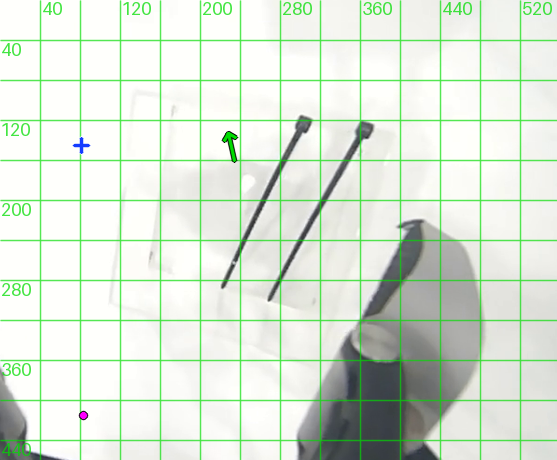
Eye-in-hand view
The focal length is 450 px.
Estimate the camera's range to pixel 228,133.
19.1 cm
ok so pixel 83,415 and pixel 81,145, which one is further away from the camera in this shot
pixel 83,415
